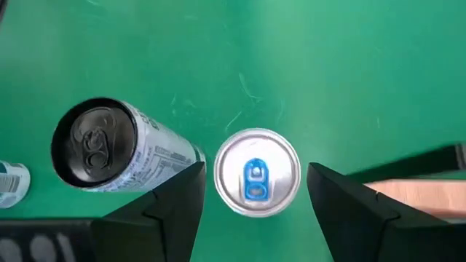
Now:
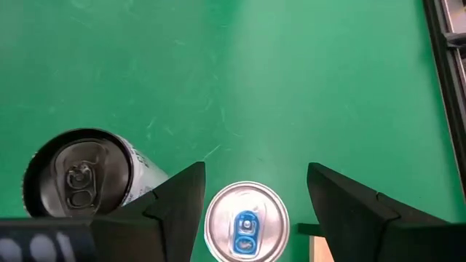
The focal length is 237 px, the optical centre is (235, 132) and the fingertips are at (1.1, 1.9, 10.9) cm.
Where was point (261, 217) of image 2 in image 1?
[271, 164]
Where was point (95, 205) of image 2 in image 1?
[108, 164]
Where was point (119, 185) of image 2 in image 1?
[127, 145]
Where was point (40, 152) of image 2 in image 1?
[60, 123]
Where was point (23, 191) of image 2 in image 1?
[52, 159]
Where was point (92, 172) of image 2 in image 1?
[104, 136]
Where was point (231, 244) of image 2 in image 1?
[242, 191]
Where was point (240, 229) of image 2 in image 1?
[250, 176]
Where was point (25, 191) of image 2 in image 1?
[53, 158]
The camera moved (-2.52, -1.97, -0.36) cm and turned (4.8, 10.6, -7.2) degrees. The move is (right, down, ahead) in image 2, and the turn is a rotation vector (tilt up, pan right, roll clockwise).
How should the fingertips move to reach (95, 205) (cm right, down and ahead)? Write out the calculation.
Same point in image 1: (108, 164)
Lens distortion: small
Without the rotation = (108, 164) rotated by (-4.8, -10.6, 7.2) degrees = (37, 168)
Disparity in x = 37 - 95 = -58 px
Pixels from centre = 37 - 235 = -198 px
Depth = (focal length × move right - pixels from centre × move ahead) / disparity = (237 × (-2.52) - (-198) × (-0.36)) / (-58) = (-597.24 - 71.28) / (-58) = -668.52 / (-58) = 11.5 cm
Right of the camera = (x - centre x) × depth / focal length = (95 - 235) × 11.5 / 237 = -6.8 cm
Down from the camera = (y - centre y) × depth / focal length = (205 - 132) × 11.5 / 237 = 3.5 cm
From the fingertips = (right, down, depth) - fingertips = (-6.8, 3.5, 11.5) - (1.1, 1.9, 10.9) = (-7.9, 1.6, 0.6) cm
Between the fingers? no
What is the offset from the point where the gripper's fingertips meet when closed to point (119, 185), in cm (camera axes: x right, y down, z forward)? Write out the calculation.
Same point in image 1: (127, 145)
Lens distortion: small
Without the rotation = (127, 145) rotated by (-4.8, -10.6, 7.2) degrees = (65, 149)
Disparity in x = 65 - 119 = -54 px
Pixels from centre = 65 - 235 = -170 px
Depth = (focal length × move right - pixels from centre × move ahead) / disparity = (237 × (-2.52) - (-170) × (-0.36)) / (-54) = (-597.24 - 61.2) / (-54) = -658.44 / (-54) = 12.2 cm
Right of the camera = (x - centre x) × depth / focal length = (119 - 235) × 12.2 / 237 = -6.0 cm
Down from the camera = (y - centre y) × depth / focal length = (185 - 132) × 12.2 / 237 = 2.7 cm
From the fingertips = (right, down, depth) - fingertips = (-6.0, 2.7, 12.2) - (1.1, 1.9, 10.9) = (-7.1, 0.8, 1.3) cm
Between the fingers? no
